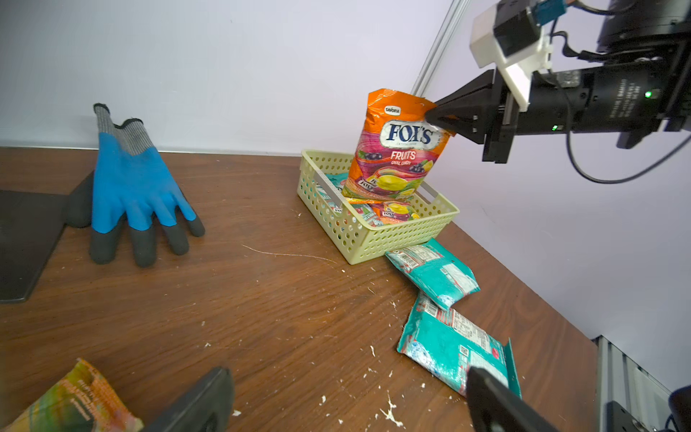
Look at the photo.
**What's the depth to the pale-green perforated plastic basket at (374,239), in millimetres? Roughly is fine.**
The camera is 377 millimetres from the pale-green perforated plastic basket at (374,239).

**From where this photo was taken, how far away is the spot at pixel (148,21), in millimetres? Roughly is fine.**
344 millimetres, roughly.

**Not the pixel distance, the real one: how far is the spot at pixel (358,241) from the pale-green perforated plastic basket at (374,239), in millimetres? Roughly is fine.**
Approximately 27 millimetres.

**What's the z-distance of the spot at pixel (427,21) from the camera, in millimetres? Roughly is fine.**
The spot at pixel (427,21) sits about 622 millimetres away.

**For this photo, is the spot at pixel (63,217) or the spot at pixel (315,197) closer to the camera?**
The spot at pixel (63,217).

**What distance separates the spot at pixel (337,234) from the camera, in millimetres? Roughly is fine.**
Roughly 398 millimetres from the viewpoint.

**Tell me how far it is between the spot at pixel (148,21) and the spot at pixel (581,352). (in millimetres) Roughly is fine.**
~903 millimetres

